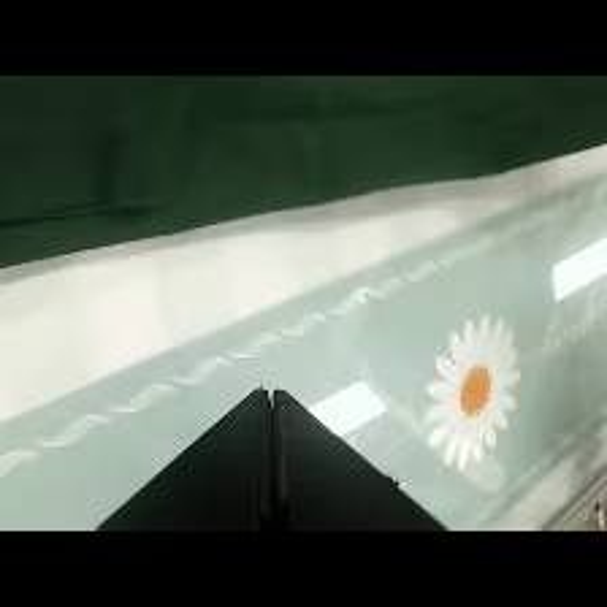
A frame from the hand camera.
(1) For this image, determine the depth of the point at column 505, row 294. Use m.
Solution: 0.517 m or so.
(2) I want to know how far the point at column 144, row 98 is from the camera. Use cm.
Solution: Its depth is about 30.0 cm.
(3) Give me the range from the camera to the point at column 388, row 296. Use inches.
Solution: It's about 16.9 in away.
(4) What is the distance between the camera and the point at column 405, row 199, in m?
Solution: The camera is 0.429 m from the point at column 405, row 199.
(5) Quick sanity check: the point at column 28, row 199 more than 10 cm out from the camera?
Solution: yes
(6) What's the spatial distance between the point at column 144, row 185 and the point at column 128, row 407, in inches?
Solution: About 4.2 in.
